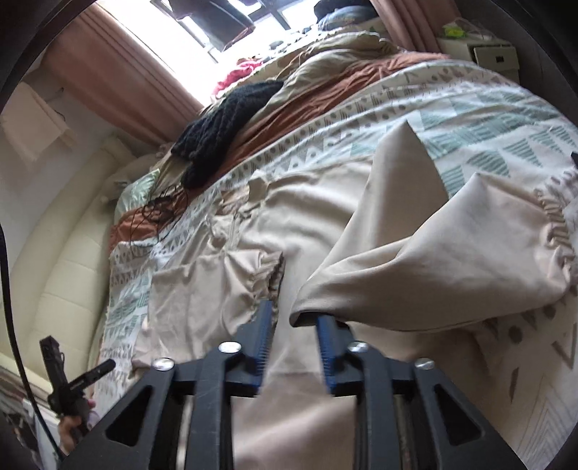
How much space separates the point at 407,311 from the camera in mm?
93

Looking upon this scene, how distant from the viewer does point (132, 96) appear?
93.6 centimetres

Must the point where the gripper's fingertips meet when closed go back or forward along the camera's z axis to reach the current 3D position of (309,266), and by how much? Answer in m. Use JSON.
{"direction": "forward", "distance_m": 0.168}

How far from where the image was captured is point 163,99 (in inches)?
40.33

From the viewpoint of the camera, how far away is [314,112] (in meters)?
0.560

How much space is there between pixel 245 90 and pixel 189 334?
0.887 metres

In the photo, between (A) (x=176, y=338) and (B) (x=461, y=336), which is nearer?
(B) (x=461, y=336)

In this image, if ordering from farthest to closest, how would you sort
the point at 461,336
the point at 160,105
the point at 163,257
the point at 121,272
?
the point at 160,105 > the point at 121,272 > the point at 163,257 > the point at 461,336

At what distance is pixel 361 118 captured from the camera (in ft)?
1.346

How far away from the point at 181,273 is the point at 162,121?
132.0 centimetres

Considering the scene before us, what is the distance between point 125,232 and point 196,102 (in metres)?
0.914

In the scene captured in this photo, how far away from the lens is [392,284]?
0.094m

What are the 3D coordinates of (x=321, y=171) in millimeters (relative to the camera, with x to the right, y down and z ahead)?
(57, -145, 397)

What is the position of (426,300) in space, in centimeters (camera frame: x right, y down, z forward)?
(6.4, 2.4, 9.0)

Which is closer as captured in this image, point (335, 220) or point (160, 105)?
point (335, 220)

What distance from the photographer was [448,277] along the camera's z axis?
87 mm

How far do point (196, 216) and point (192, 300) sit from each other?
12.46 inches

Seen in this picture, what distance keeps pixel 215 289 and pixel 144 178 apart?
94.6 cm

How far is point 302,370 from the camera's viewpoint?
0.681 ft

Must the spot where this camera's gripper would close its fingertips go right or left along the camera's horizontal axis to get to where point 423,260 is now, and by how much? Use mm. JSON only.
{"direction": "right", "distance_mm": 62}

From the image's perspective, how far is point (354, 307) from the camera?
98mm

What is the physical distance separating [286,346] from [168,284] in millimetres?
403

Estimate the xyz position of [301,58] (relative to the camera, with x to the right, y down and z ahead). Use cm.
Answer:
(5.0, -91.3, 77.7)

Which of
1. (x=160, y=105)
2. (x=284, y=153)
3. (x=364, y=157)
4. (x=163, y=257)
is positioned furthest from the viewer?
(x=160, y=105)

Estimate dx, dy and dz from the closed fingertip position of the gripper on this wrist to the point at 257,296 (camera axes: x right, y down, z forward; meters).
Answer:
(-0.045, 0.025, 0.154)

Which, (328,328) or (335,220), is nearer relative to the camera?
(328,328)

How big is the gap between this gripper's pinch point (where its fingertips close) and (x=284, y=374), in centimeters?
13.2
